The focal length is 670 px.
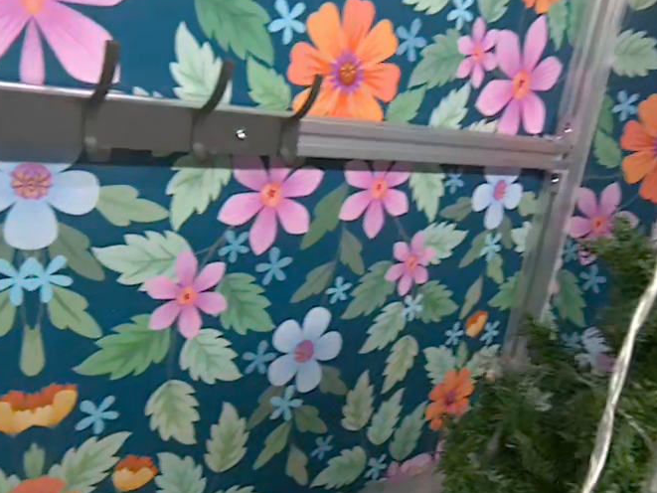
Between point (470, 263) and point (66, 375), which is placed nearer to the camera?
point (66, 375)

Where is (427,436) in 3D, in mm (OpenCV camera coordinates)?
(135, 241, 870)

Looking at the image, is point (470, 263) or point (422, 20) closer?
point (422, 20)

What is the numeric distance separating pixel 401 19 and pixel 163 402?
0.390 metres

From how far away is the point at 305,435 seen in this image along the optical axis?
0.736 metres

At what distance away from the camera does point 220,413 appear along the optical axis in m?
0.660

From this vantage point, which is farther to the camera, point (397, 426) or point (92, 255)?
point (397, 426)

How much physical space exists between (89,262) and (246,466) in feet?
0.873

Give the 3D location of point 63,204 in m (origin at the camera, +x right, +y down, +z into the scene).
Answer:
(-0.185, -0.025, 0.528)

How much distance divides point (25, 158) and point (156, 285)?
0.438 feet

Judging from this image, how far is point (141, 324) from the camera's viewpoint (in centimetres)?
58.9

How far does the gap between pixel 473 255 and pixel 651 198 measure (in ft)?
0.747

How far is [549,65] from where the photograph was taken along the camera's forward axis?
2.524 feet

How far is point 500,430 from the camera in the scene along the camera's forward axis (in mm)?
481

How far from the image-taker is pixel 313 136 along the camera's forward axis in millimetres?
586

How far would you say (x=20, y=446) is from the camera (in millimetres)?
561

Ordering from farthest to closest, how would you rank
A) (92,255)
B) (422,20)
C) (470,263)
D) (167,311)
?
(470,263) > (422,20) > (167,311) > (92,255)

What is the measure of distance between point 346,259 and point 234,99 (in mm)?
196

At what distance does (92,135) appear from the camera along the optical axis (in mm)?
488

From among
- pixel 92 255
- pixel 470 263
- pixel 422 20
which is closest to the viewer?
pixel 92 255

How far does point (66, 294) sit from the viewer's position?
0.548 metres

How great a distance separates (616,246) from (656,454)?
0.134 metres

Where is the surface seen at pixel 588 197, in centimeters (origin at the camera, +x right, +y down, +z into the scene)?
(34.3, -6.0, 83.7)
